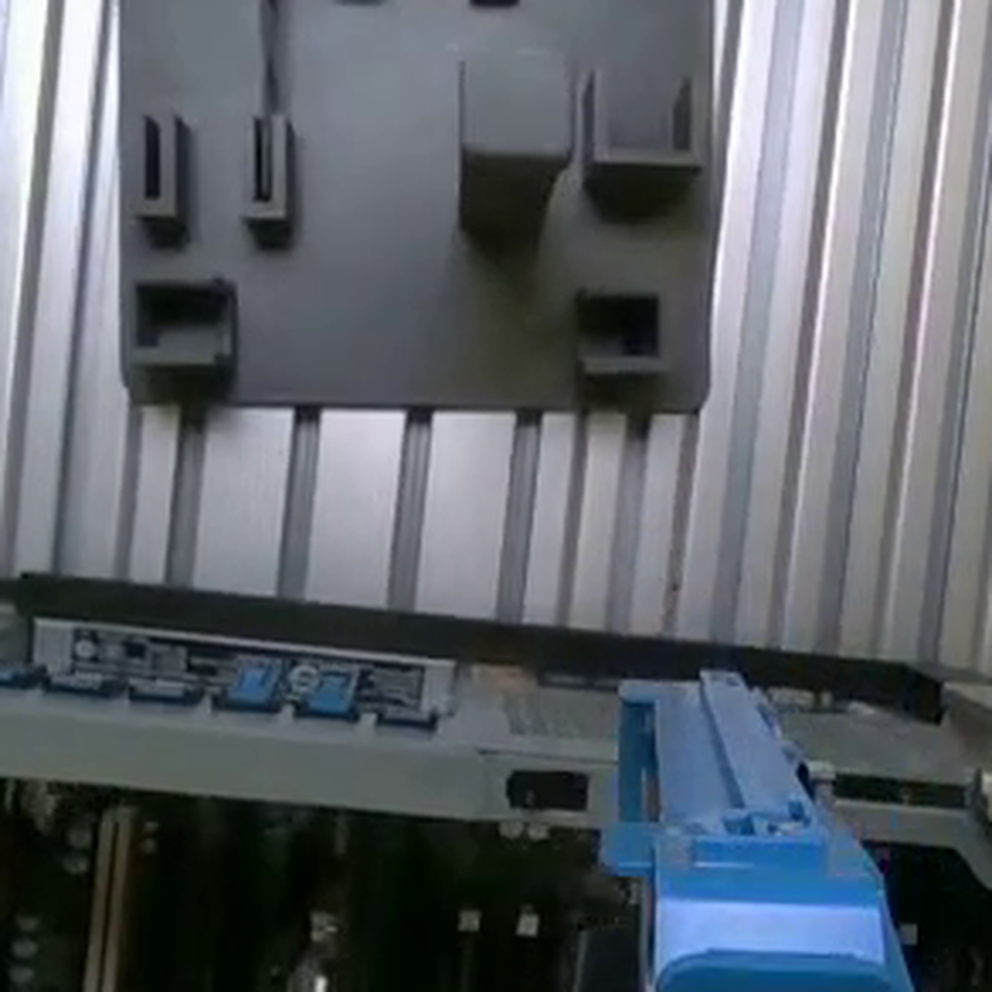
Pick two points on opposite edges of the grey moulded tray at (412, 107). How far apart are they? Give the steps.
True span: about 20.3 cm
Opposite edges: (121, 84), (715, 92)
Apparent span = sqrt((715 - 121)^2 + (92 - 84)^2) = 594 px
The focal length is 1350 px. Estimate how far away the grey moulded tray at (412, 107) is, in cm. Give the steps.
Distance from the camera = focal length * true span / apparent span = 1350 * 20.3 / 594 = 46.1 cm
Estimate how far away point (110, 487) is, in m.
0.466
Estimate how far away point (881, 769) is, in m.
0.362
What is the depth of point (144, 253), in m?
0.454
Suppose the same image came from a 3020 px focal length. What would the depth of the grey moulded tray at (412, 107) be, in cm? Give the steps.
Distance from the camera = focal length * true span / apparent span = 3020 * 20.3 / 594 = 103.2 cm
